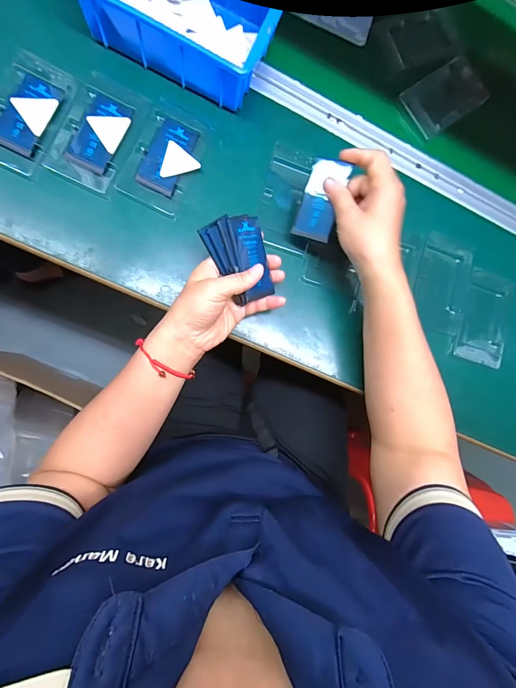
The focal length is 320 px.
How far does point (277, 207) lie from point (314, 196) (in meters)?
0.052

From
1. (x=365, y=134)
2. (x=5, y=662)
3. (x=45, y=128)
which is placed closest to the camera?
(x=5, y=662)

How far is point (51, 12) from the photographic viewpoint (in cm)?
37.1

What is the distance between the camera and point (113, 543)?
0.735 ft

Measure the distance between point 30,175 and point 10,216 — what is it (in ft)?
0.161

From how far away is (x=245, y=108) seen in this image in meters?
0.398

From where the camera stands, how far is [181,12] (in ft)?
1.226

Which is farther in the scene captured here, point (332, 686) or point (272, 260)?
point (272, 260)

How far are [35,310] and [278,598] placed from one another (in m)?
1.116

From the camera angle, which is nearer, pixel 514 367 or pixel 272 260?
pixel 272 260

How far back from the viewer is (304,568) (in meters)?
0.234

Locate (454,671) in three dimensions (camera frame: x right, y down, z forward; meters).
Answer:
(0.109, 0.181, 0.177)

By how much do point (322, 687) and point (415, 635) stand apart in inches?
2.79

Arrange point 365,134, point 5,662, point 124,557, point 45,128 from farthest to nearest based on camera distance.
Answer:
point 365,134 → point 45,128 → point 124,557 → point 5,662

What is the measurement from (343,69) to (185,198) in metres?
0.304

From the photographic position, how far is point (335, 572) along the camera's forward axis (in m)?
0.232

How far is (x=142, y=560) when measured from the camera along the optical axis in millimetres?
217

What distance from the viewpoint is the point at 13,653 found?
0.158 m

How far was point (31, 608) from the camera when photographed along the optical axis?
17.6 cm

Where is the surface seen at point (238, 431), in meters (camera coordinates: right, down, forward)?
(-0.033, 0.148, 0.549)

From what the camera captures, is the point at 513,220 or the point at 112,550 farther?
the point at 513,220

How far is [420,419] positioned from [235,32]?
49.6 cm

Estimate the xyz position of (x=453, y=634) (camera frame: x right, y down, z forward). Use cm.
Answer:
(11.7, 17.5, 19.2)
